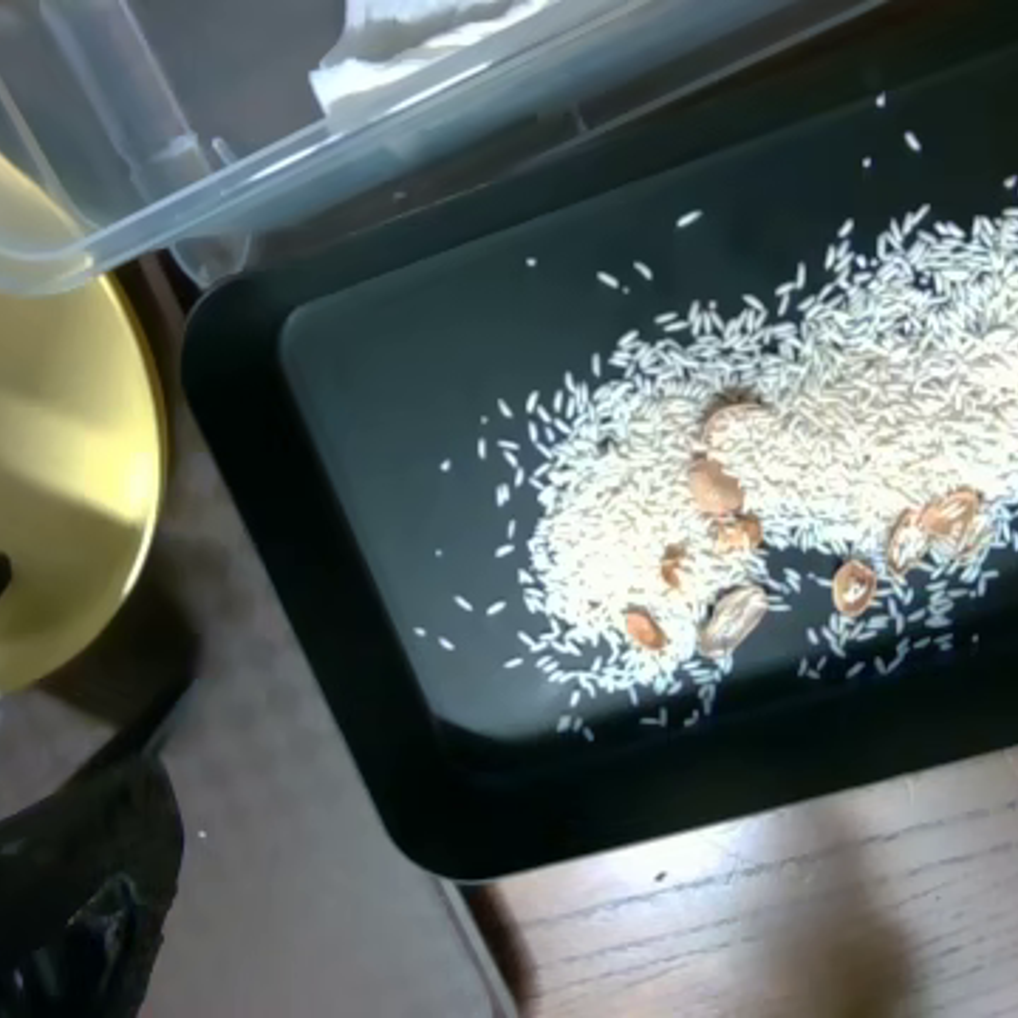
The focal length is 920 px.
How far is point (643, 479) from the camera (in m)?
0.278
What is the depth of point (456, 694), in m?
0.305
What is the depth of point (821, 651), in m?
0.291
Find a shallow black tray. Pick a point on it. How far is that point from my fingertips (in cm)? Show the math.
Where the fingertips would meet: pixel (617, 842), depth ≈ 9.5 cm
Shallow black tray: pixel (360, 349), depth ≈ 27.4 cm
Ahead = object depth − fingertip depth = 27.4 − 9.5 = 17.9 cm
Right of the fingertips ≈ -7.7 cm
Down from the fingertips ≈ -8.1 cm
Total distance = √(ahead² + right² + down²) = √(17.9² + (-7.7)² + (-8.1)²) = 21.1 cm
